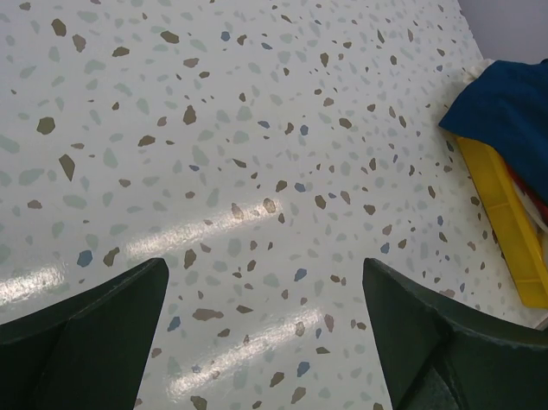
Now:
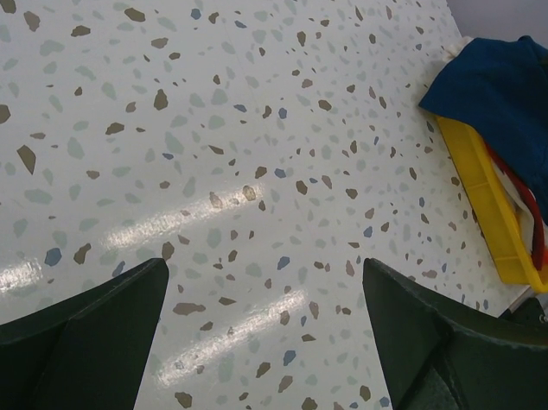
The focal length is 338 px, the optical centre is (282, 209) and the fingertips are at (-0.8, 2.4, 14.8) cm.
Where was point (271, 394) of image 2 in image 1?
[284, 405]
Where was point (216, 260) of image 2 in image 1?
[235, 269]
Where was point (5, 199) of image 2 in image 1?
[45, 203]
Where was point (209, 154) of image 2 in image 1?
[233, 167]
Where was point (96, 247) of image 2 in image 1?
[124, 251]
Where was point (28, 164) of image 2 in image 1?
[67, 171]
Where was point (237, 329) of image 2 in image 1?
[253, 337]
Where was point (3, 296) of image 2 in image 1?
[39, 293]
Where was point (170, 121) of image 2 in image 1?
[198, 135]
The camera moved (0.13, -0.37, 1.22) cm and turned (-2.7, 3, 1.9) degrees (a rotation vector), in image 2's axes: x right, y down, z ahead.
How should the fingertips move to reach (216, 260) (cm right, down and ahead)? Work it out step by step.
In image 1: (235, 269)
Lens distortion: small
Corrected for the turn = (235, 269) rotated by (2.7, -3, -1.9) degrees = (219, 255)
Parallax in y = 255 − 260 = -5 px, too small to triangulate
Estimated depth ≈ 35.3 cm
Right of the camera = (x − centre x) × depth / focal length = (216 − 282) × 35.3 / 338 = -6.9 cm
Down from the camera = (y − centre y) × depth / focal length = (260 − 209) × 35.3 / 338 = 5.3 cm
Offset = (right, down, depth) − fingertips = (-6.9, 5.3, 35.3) − (-0.8, 2.4, 14.8) = (-6.1, 2.9, 20.5) cm
Between the fingers? no
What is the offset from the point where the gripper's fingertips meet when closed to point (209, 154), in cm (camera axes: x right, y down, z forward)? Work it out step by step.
In image 1: (233, 167)
Lens distortion: small
Corrected for the turn = (233, 167) rotated by (2.7, -3, -1.9) degrees = (213, 152)
Parallax in x = 213 − 209 = 4 px, too small to triangulate
Estimated depth ≈ 37.4 cm
Right of the camera = (x − centre x) × depth / focal length = (209 − 282) × 37.4 / 338 = -8.1 cm
Down from the camera = (y − centre y) × depth / focal length = (154 − 209) × 37.4 / 338 = -6.1 cm
Offset = (right, down, depth) − fingertips = (-8.1, -6.1, 37.4) − (-0.8, 2.4, 14.8) = (-7.3, -8.5, 22.6) cm
Between the fingers? no
